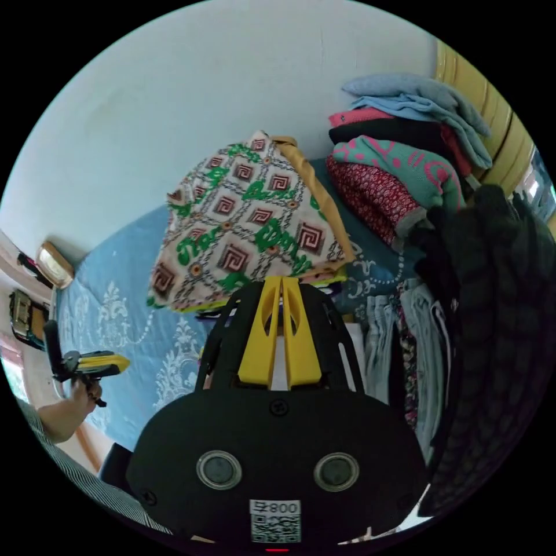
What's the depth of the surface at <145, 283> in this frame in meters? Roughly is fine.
0.37
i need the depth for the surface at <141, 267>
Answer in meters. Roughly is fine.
0.39
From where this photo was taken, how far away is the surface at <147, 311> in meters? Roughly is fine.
0.34
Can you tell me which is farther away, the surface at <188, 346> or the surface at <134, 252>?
surface at <134, 252>
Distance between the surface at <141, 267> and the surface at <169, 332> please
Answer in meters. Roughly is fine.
0.24
